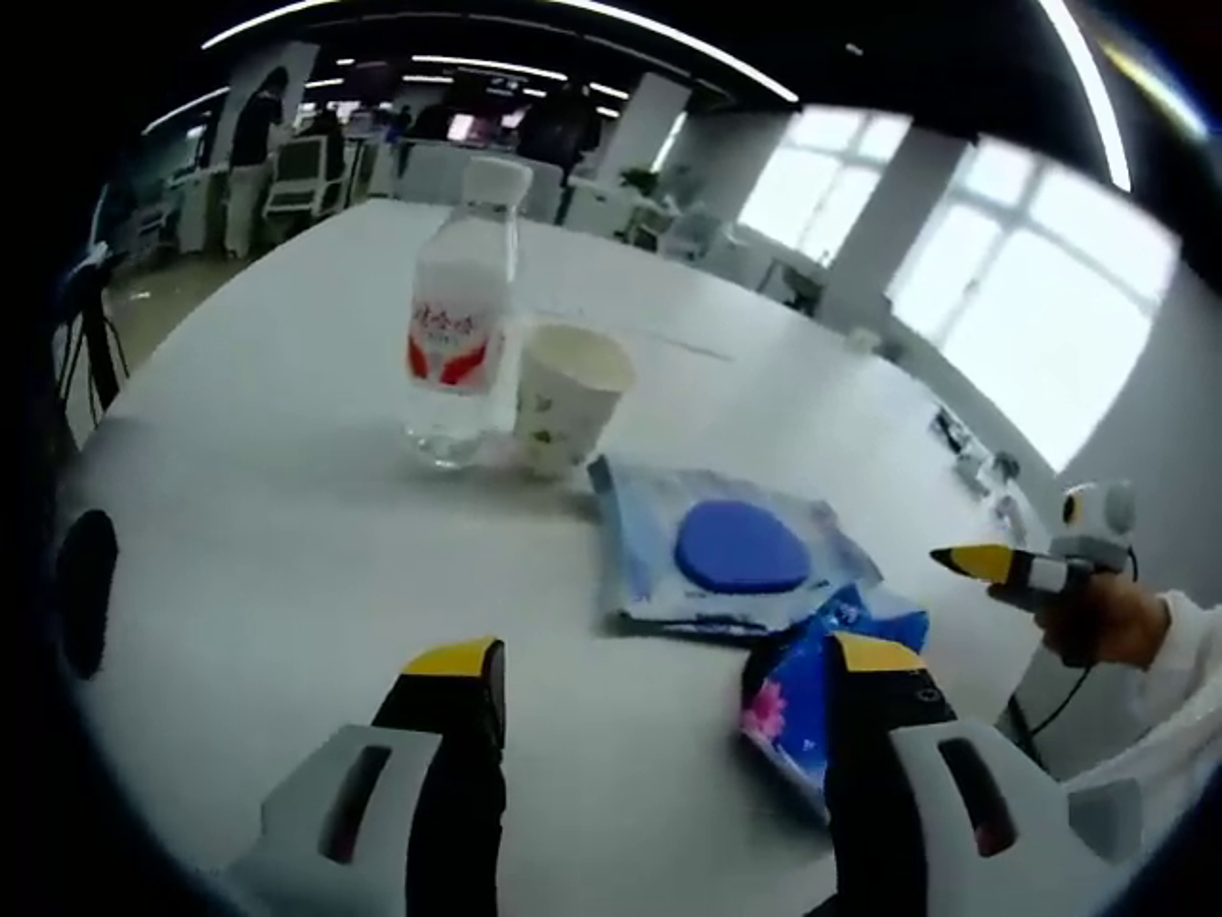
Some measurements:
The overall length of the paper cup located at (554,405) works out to 9.4 cm.
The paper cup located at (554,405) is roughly 5.8 cm across.
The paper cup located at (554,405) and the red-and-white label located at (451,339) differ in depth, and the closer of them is the red-and-white label.
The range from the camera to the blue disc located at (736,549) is 26.2 cm.
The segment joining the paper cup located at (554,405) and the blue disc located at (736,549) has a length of 14.7 cm.
